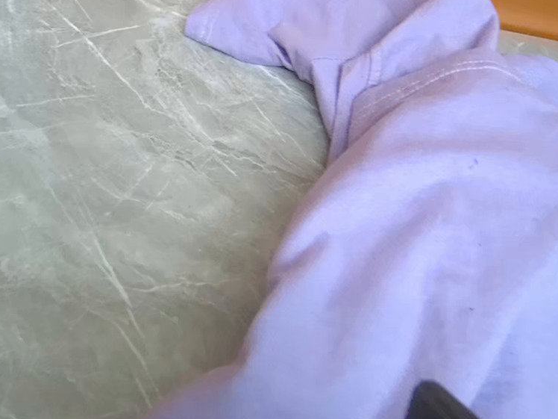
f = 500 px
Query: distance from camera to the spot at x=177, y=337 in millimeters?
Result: 238
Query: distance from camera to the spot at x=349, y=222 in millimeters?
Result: 235
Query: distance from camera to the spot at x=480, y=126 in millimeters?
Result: 279
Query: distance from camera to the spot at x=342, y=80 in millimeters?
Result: 329
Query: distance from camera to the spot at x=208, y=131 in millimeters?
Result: 313
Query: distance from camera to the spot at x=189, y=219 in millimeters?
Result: 274
